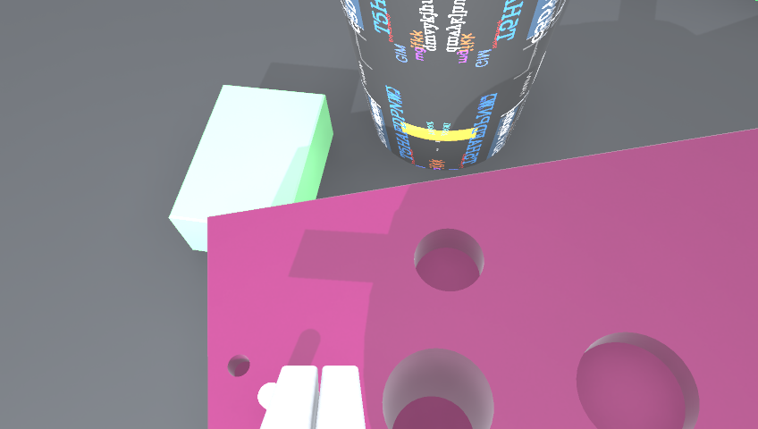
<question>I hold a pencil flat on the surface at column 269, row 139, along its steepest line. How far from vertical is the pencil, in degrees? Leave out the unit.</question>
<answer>90</answer>
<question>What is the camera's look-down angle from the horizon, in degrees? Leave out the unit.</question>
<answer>60</answer>
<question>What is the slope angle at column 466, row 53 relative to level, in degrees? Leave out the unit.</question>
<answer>85</answer>
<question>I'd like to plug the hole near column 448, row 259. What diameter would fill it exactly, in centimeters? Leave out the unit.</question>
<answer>2.0</answer>
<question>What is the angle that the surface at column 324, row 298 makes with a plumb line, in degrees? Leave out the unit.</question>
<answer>90</answer>
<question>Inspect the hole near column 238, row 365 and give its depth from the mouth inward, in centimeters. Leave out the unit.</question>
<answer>0.7</answer>
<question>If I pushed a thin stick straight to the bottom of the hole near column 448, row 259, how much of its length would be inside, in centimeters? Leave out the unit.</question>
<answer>1.3</answer>
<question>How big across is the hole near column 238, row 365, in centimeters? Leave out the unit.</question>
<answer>0.6</answer>
